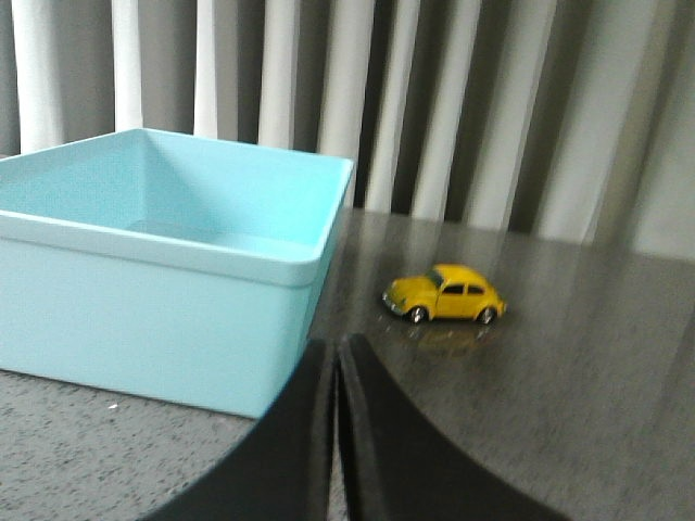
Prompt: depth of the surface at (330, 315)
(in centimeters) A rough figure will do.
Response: 46 centimeters

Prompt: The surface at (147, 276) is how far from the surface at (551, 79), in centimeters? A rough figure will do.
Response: 64 centimeters

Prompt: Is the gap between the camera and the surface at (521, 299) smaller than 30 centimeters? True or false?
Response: false

